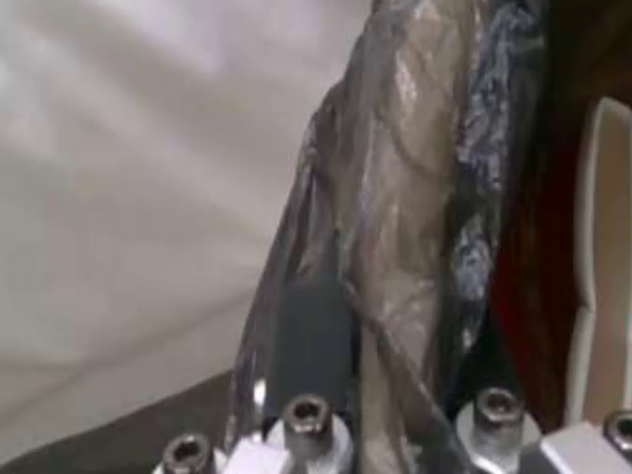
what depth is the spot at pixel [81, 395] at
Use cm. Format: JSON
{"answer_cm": 33.9}
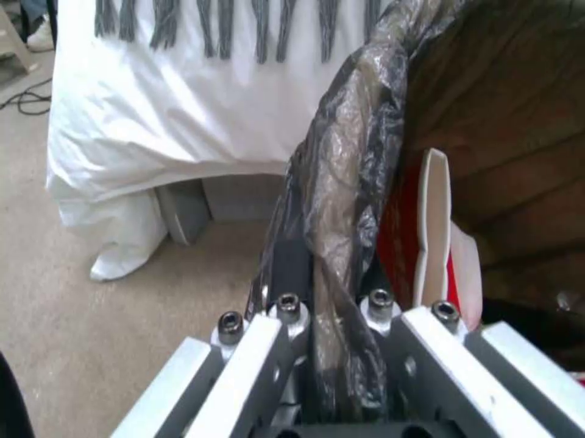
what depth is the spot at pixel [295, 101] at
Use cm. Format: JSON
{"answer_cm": 44.2}
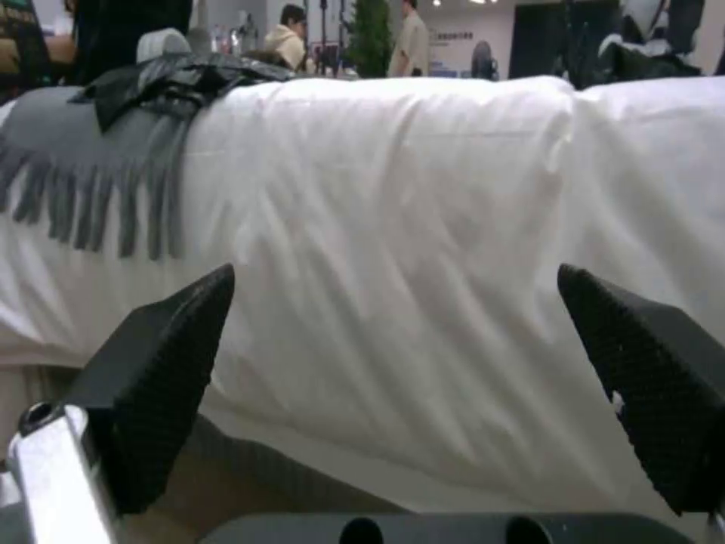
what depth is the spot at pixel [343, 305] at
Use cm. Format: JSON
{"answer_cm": 35.9}
